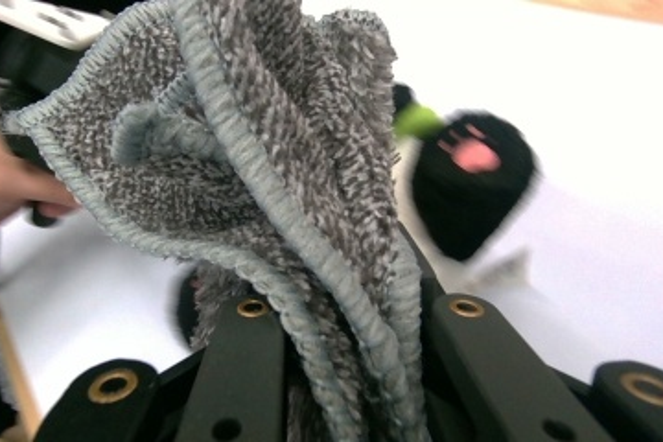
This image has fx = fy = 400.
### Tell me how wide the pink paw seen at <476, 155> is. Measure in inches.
Approx. 0.5 inches.

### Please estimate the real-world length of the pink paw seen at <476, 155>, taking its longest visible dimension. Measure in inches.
Approx. 0.7 inches.

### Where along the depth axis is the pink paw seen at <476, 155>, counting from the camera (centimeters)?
Approx. 16.3 centimeters.

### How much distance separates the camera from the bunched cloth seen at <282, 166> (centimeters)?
Approx. 7.5 centimeters.

